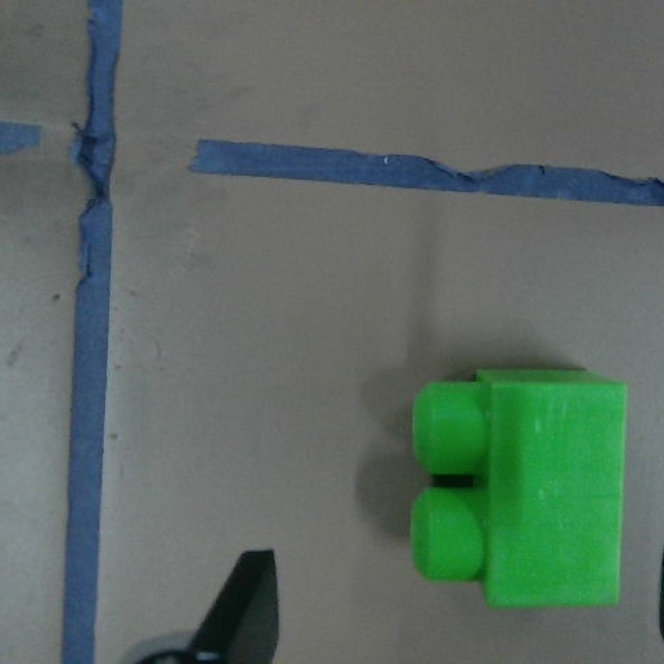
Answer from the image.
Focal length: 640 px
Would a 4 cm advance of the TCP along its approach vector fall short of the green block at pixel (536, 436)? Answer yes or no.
No.
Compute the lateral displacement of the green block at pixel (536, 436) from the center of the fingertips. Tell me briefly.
2.0 cm to the right, roughly.
